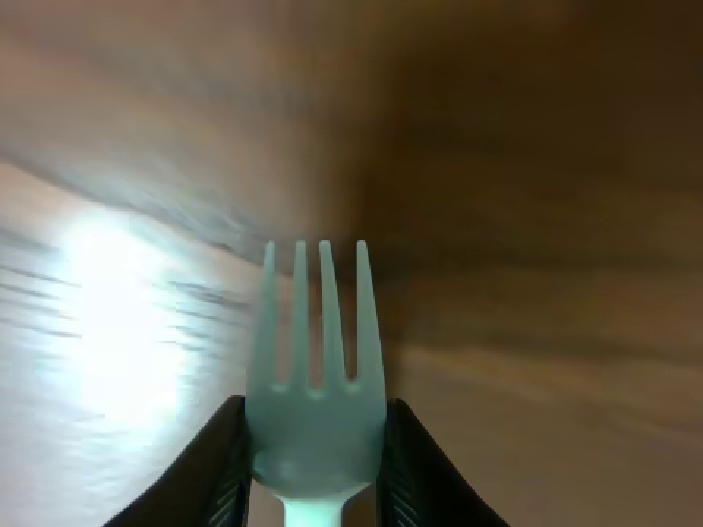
How far off is the point at 498,32 from the point at 494,491 in centimetres? No need to be exact. Just the number. 13
how far the point at 545,82 from the point at 229,466
I need it in centimetres. No need to be exact. Just the number. 10
If you measured from the camera, would the point at 104,504 or the point at 545,82 be closer? point at 545,82
Work out which of the point at 229,466 and the point at 498,32 is closer to the camera. point at 229,466
